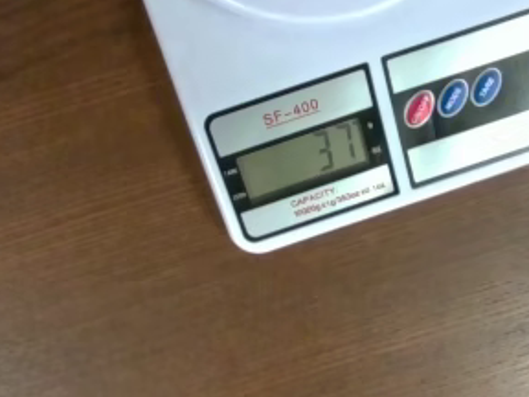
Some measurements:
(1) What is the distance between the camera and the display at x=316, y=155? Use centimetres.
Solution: 24.4 centimetres
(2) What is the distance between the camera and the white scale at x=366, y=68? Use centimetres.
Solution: 23.3 centimetres
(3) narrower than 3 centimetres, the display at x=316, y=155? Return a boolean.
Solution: true
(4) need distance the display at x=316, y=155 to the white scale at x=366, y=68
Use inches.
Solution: 1.5 inches
